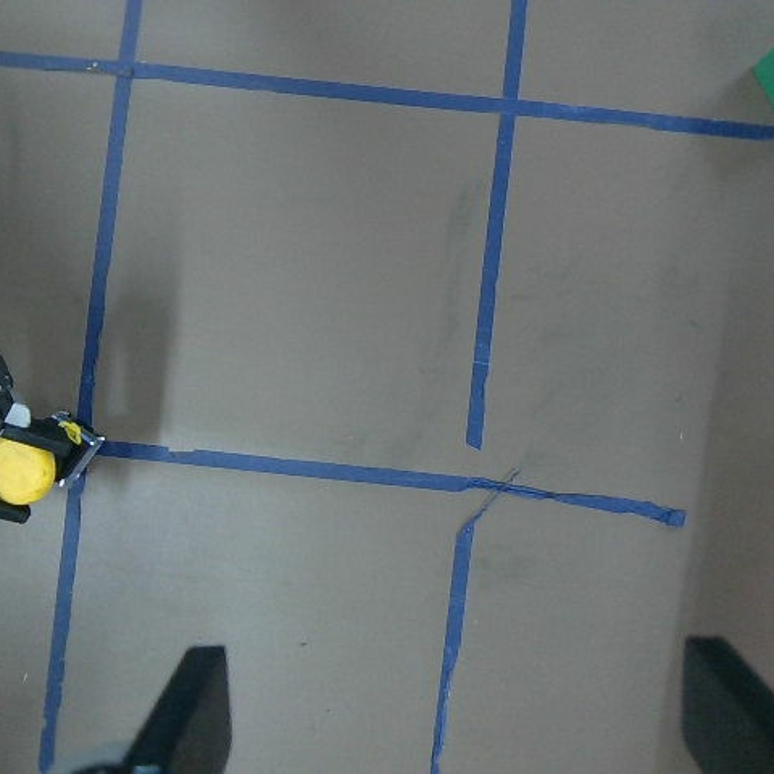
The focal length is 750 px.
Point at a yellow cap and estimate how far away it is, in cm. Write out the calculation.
Position in the image: (16, 471)
Edge pixels: (9, 503), (25, 445)
Size in pixels = sqrt((25 - 9)^2 + (503 - 445)^2) = 60 px
True size ≈ 3.2 cm
Depth = focal length * true size / size in pixels = 750 * 3.2 / 60 = 40.0 cm
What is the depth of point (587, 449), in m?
0.465
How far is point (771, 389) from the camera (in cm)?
46.4
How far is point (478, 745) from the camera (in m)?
0.464
